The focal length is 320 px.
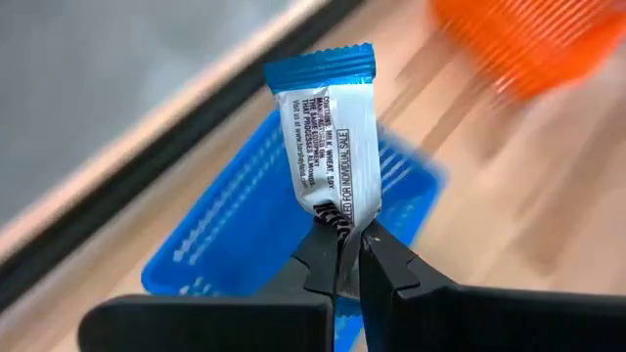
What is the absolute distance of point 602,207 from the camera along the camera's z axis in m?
0.274

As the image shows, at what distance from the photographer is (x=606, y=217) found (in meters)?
0.272

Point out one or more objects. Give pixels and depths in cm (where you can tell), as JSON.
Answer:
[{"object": "blue mesh basket", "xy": [245, 235]}, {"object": "blue-and-white wrapped candy bar", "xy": [328, 137], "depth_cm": 9.2}]

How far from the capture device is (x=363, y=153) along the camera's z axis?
94mm

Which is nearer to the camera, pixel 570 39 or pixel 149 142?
pixel 149 142

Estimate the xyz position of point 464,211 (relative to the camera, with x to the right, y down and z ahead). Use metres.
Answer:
(0.121, 0.027, 0.257)

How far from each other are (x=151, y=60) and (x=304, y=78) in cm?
27.5

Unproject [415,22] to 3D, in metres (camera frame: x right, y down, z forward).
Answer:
(0.096, -0.150, 0.300)

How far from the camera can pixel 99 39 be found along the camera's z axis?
11.99 inches

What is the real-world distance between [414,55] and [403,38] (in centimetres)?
1.9

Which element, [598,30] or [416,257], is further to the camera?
[598,30]

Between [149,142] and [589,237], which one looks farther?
[589,237]

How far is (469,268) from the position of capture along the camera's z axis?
0.245 meters

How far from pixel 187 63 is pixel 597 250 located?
40.2cm

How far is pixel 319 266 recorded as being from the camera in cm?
7.0

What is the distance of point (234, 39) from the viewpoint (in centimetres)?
31.2

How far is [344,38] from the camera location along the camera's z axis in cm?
28.4
